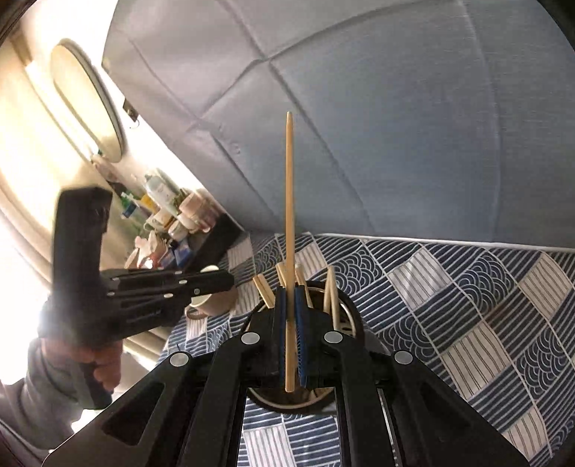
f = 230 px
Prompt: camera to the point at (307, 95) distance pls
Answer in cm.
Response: 21.5 cm

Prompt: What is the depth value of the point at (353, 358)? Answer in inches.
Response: 2.6 in

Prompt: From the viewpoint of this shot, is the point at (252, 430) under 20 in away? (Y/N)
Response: Y

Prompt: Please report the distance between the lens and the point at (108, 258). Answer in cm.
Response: 84.1 cm

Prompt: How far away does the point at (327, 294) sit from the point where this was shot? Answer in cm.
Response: 15.7 cm

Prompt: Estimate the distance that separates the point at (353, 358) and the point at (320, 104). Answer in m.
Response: 0.236 m

